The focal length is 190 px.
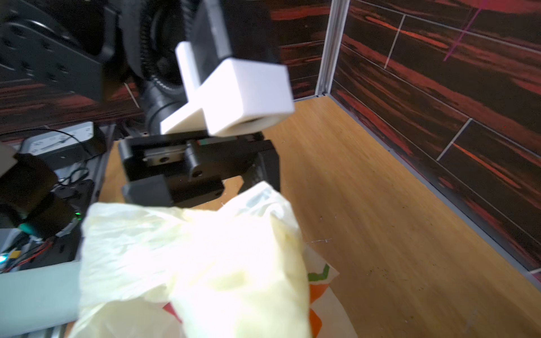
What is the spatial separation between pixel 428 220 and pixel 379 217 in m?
0.10

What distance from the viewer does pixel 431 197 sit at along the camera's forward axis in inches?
16.71

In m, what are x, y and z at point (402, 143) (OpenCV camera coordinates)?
(0.340, -0.059, 0.513)

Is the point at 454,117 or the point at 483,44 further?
the point at 454,117

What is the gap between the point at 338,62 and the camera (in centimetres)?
67.0

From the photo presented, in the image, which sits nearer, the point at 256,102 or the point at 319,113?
the point at 256,102

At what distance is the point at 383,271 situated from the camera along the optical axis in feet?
1.06

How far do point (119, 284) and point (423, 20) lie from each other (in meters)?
0.58

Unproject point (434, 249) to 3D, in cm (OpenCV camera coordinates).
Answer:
(29.2, 14.4, 35.0)

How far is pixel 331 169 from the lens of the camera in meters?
0.47

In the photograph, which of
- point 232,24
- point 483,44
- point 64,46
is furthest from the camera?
point 483,44

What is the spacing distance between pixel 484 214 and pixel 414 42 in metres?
0.37

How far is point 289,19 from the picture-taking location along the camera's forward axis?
571 mm

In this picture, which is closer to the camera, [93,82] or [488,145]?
[93,82]

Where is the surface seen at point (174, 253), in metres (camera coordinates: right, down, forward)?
(-0.043, 0.034, 0.079)

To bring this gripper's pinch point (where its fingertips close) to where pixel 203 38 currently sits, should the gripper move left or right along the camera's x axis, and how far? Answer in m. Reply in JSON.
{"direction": "left", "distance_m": 0.027}

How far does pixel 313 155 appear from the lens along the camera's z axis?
1.663 ft

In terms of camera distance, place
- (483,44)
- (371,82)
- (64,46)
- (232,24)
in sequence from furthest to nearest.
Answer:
(371,82) > (483,44) > (64,46) > (232,24)

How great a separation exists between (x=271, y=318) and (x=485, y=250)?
0.49 metres

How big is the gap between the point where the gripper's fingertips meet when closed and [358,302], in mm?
281

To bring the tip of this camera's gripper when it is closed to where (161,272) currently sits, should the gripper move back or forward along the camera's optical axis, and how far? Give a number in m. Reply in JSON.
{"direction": "back", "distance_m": 0.018}

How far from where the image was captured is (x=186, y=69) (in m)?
0.09

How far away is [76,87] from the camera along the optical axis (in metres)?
0.15

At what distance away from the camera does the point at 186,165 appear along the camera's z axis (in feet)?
0.43

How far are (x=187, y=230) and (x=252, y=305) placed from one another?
0.04 meters

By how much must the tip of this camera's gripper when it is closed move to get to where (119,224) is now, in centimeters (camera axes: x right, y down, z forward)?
(-7.1, -2.6, -0.8)

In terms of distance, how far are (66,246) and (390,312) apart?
21.86 inches
